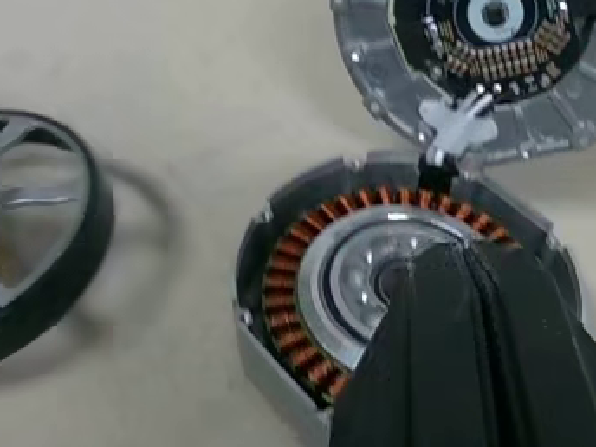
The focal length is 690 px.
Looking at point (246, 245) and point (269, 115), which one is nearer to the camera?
point (246, 245)

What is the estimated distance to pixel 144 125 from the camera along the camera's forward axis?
25.3cm

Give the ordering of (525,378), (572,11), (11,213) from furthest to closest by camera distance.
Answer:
(11,213) → (572,11) → (525,378)

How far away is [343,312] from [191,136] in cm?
10.4

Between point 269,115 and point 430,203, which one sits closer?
point 430,203

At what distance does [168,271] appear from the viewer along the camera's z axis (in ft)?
0.698

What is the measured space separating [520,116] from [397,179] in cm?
4.2

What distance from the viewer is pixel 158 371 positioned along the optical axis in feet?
0.629

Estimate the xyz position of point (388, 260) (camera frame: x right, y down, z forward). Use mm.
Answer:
(25, 10, 187)

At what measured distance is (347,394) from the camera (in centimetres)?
7.2

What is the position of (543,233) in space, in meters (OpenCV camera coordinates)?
(0.070, 0.003, 0.189)

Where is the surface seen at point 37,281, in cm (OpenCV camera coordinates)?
(-6.2, 1.4, 17.4)

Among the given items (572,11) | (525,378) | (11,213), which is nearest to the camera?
(525,378)

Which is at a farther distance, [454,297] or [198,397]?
[198,397]

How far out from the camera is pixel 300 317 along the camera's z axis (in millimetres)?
178

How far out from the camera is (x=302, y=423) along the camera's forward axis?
0.176 m

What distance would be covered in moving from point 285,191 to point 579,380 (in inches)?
5.50

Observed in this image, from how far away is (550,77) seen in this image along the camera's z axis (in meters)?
0.187

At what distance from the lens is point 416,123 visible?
8.00 inches

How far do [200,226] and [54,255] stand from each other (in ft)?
0.177

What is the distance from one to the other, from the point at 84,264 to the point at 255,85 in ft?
0.363

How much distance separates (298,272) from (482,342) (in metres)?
0.116

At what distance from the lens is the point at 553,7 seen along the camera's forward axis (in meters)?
0.178
